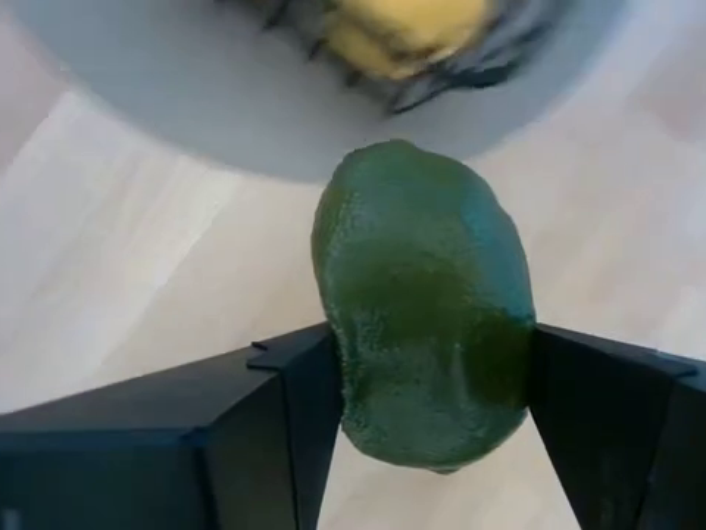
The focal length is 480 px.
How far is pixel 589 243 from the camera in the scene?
250mm

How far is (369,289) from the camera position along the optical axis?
8.9 centimetres

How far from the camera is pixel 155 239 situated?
0.228 metres

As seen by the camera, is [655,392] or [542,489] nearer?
[655,392]

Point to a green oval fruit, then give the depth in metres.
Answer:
[424, 301], 0.088 metres

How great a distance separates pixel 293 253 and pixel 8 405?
14.1 centimetres

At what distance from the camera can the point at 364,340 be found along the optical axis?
90 millimetres

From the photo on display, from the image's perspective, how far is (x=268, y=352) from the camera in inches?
2.89

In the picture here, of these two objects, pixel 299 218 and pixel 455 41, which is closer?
pixel 455 41

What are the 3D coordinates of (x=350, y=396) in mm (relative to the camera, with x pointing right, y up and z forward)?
(0, -26, 94)

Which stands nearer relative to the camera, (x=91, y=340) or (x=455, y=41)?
(x=455, y=41)

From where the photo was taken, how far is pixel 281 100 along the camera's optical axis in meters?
0.234

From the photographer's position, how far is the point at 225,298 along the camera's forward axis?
0.754 feet

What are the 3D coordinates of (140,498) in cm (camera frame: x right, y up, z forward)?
(-1.8, -1.9, 4.0)

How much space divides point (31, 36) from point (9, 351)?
0.459 ft

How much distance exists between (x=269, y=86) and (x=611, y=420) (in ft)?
0.699

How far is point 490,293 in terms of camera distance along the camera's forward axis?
89 mm

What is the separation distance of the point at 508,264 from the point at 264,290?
0.157 m
